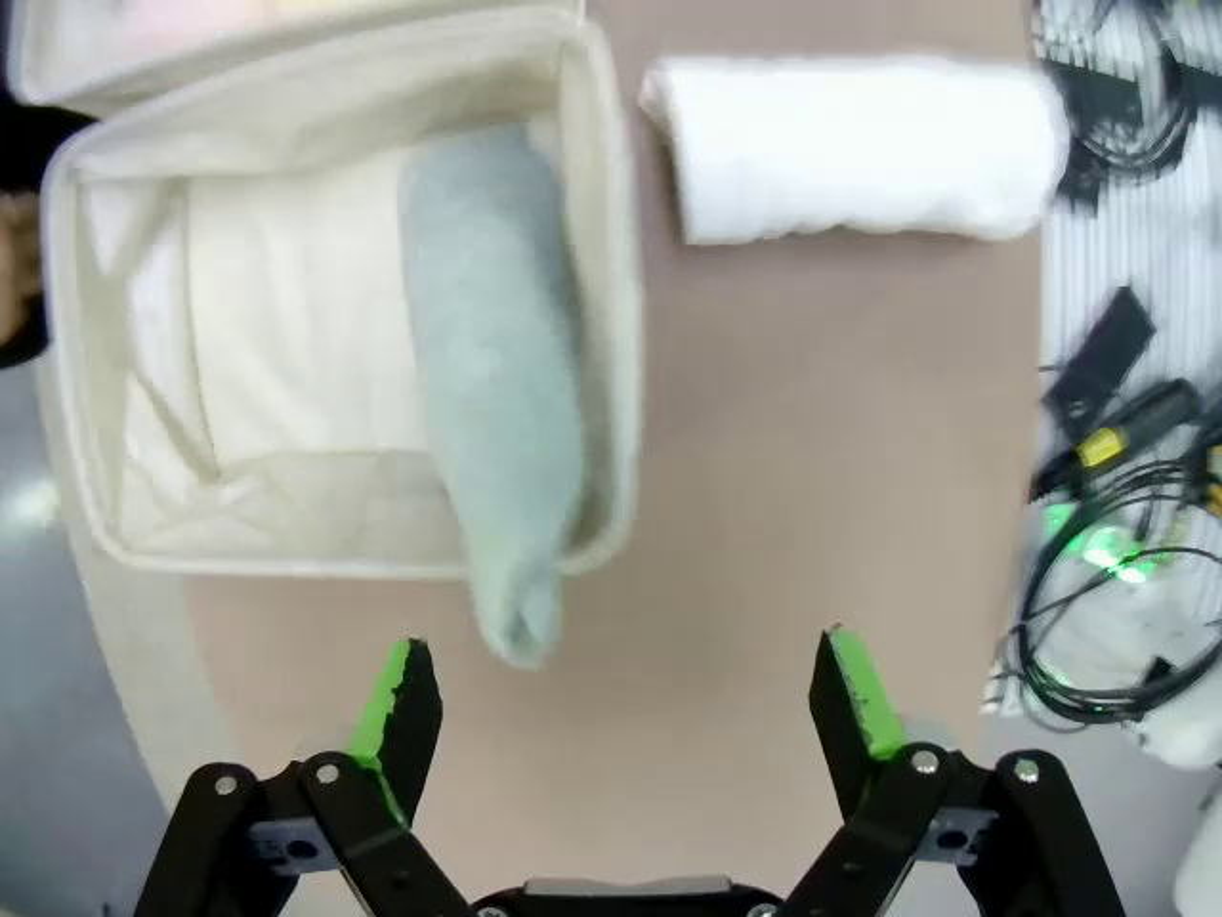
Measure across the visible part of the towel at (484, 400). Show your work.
True size: about 6.0 cm
Opposite edges: (424, 409), (579, 387)
Apparent size = sqrt((579 - 424)^2 + (409 - 387)^2) = 157 px
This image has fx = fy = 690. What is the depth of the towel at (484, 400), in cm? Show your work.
Depth = focal length * true size / apparent size = 690 * 6.0 / 157 = 26.4 cm
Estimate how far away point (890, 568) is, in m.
0.425
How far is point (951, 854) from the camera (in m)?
0.092
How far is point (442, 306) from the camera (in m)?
0.258
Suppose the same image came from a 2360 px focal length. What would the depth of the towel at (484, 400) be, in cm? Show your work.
Depth = focal length * true size / apparent size = 2360 * 6.0 / 157 = 90.2 cm
